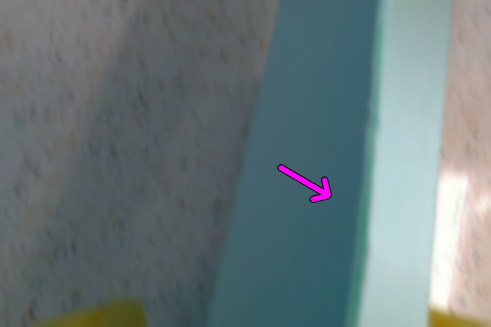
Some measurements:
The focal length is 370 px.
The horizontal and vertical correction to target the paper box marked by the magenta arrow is 1.2 centimeters to the right and 3.7 centimeters up.
